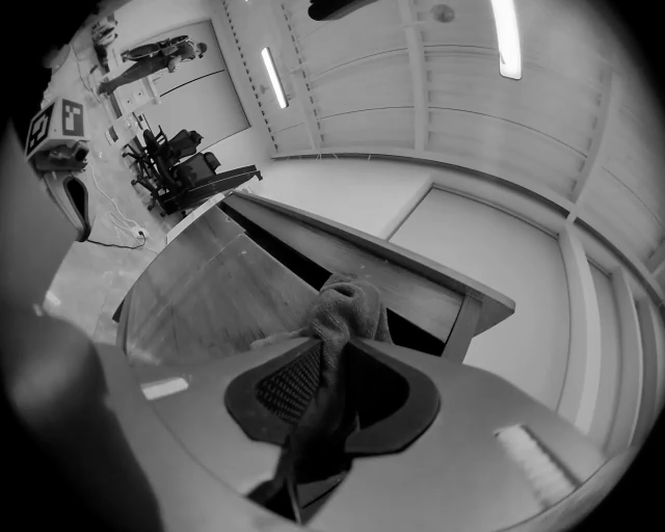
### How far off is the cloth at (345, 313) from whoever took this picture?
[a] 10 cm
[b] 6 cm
a

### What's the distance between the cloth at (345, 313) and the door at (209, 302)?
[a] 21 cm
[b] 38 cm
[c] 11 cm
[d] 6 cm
a

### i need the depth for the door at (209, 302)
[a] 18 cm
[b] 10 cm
a

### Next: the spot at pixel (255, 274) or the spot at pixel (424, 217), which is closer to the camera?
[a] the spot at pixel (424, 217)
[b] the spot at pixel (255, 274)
b

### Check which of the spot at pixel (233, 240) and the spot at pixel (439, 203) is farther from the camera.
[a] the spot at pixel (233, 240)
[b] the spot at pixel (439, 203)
b

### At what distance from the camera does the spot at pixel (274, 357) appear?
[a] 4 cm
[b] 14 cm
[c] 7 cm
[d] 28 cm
c

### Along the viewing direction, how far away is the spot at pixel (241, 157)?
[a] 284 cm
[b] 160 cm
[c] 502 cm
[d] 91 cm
a

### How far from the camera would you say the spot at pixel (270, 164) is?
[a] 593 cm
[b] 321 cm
b

